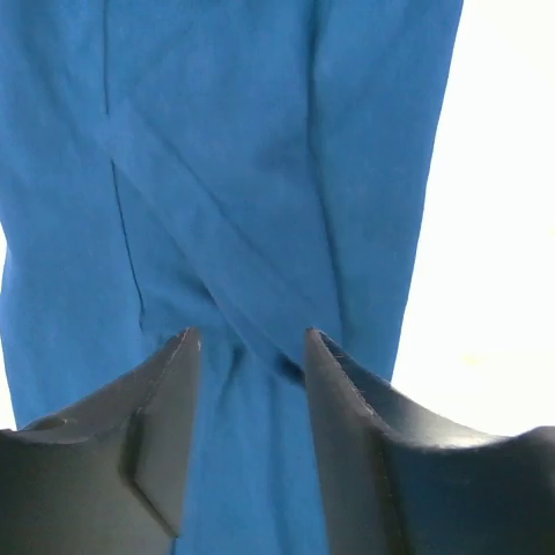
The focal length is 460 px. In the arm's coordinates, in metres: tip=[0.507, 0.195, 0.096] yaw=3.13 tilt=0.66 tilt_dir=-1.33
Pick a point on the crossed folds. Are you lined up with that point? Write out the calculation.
Crossed folds: at (221, 138)
Going straight down, the gripper lands at: (276, 295)
Offset right in the image ≈ -0.026 m
Offset up in the image ≈ 0.069 m
Image right, in the arm's axes = (cos(yaw), sin(yaw)) = (cos(3.13), sin(3.13)) = (-1.000, 0.012)
Image up, in the arm's axes = (-sin(yaw), cos(yaw)) = (-0.012, -1.000)
Move = offset right · image right + offset up · image up = -0.026 · (-1.000, 0.012) + 0.069 · (-0.012, -1.000) = (0.025, -0.069) m
Goal = tip + move = (0.507, 0.195) + (0.025, -0.069) = (0.532, 0.126) m
Distance to move = √(0.025² + (-0.069)²) = 0.073 m
Lined up (within 0.02 m)? 0.073 ≥ 0.02, so no
